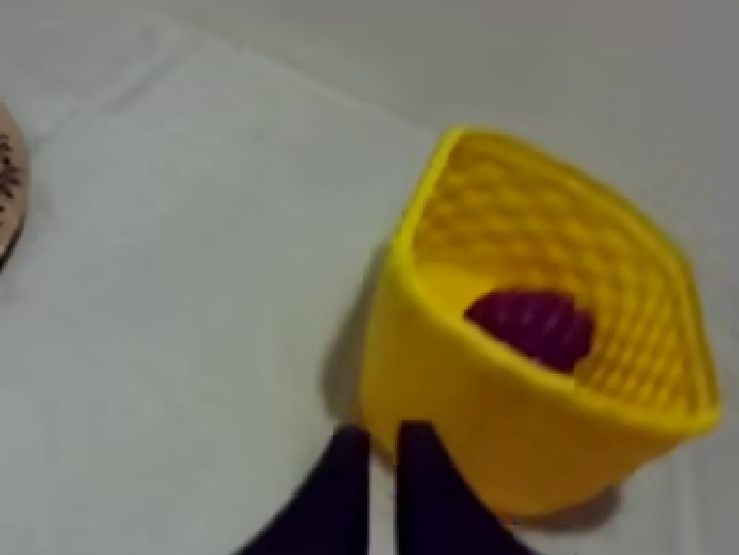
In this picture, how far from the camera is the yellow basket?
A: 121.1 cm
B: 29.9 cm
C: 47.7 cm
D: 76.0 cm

C

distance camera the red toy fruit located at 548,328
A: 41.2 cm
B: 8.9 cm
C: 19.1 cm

A

